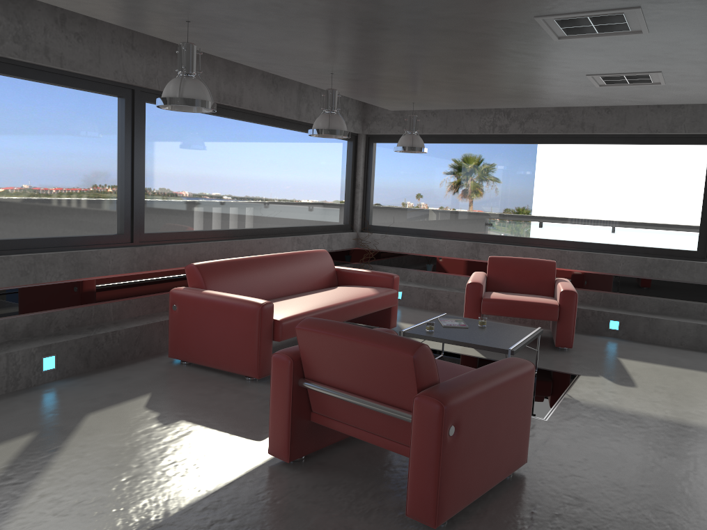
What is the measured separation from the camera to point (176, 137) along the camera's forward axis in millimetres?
6316

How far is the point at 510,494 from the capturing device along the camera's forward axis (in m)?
3.36

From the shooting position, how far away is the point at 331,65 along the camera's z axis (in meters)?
5.21

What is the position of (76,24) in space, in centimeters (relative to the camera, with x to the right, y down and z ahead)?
(-227, -197, 505)

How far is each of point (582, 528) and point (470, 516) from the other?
0.54m

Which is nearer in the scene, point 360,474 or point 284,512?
point 284,512

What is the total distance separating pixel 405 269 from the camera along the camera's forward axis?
9178mm

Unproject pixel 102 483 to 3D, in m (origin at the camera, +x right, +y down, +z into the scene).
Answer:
(-1.32, 1.15, 3.25)

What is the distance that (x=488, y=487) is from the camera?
3.27m

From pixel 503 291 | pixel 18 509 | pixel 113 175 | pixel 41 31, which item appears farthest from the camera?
pixel 503 291

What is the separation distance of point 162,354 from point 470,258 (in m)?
4.59

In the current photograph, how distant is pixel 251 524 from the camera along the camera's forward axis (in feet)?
9.63

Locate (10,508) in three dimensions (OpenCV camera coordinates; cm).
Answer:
(-165, 117, 297)

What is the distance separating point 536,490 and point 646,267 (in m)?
5.03

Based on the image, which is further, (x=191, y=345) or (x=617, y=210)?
(x=617, y=210)

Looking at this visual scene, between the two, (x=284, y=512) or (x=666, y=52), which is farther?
(x=666, y=52)

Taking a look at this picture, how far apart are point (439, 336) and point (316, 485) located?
2.15 meters

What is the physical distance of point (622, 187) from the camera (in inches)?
307

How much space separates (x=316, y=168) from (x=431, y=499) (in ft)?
20.6

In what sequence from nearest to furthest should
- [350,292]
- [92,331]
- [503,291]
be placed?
1. [92,331]
2. [350,292]
3. [503,291]

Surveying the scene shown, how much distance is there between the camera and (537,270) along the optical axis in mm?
7387

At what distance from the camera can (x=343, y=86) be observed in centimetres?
627

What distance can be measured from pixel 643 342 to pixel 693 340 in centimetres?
51
